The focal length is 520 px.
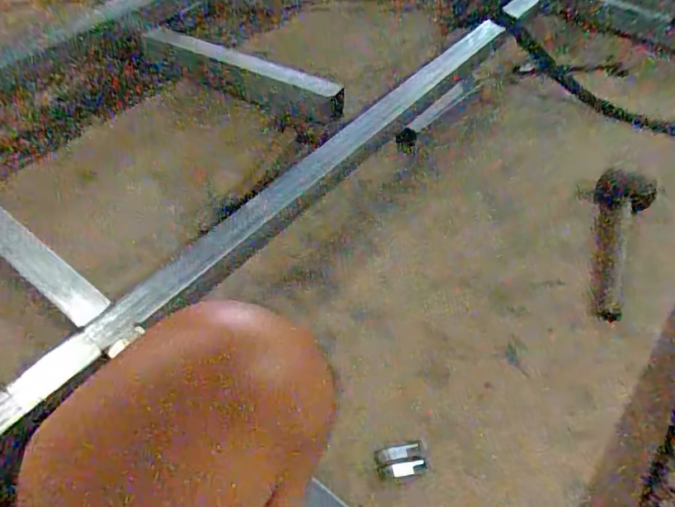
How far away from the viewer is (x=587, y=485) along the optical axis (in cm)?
70.5

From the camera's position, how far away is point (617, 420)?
77.2cm

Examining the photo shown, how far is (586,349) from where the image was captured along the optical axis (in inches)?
33.57

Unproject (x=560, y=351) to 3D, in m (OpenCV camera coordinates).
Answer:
(0.363, 0.159, 0.844)

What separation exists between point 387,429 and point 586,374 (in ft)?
1.14

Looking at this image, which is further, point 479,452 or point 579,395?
point 579,395

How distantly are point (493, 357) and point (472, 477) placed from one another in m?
0.19

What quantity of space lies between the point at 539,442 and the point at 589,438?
0.279 ft

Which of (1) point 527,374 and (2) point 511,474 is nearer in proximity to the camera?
(2) point 511,474

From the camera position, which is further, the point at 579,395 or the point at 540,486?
the point at 579,395

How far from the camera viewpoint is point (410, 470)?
68.7 centimetres

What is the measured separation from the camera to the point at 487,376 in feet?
2.52

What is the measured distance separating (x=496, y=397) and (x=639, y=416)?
22.6 centimetres

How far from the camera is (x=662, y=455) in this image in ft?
2.47

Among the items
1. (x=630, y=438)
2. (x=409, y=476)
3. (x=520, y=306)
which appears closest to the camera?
(x=409, y=476)

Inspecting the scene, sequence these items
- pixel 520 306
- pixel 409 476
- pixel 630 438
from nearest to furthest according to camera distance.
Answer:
pixel 409 476 → pixel 630 438 → pixel 520 306

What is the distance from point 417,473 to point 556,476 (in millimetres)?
190

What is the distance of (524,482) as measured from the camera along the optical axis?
687 mm

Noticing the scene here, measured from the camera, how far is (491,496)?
0.67 metres

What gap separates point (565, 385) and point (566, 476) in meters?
0.15

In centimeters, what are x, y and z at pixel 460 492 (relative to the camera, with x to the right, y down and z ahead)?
(16.0, 31.0, 67.3)

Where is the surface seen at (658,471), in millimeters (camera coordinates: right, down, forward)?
(456, 310, 740)

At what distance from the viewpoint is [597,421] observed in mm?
770
